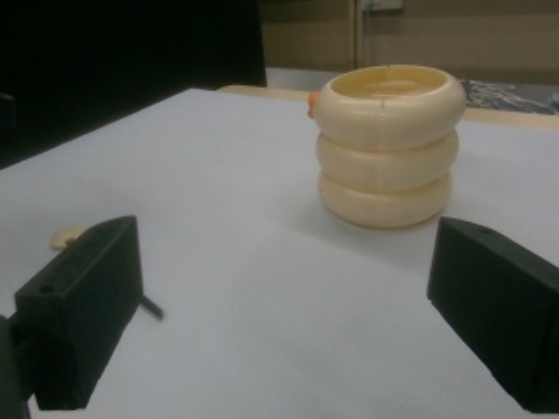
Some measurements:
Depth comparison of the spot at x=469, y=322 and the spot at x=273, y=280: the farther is the spot at x=273, y=280.
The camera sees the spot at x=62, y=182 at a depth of 43.3 centimeters.
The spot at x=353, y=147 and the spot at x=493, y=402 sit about 16.2 centimeters from each other.
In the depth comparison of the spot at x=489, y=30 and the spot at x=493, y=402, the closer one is the spot at x=493, y=402.
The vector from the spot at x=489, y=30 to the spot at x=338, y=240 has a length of 139.1 centimeters.
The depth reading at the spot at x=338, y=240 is 28.9 centimeters.
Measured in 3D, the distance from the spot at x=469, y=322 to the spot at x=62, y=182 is 46.2 centimeters.
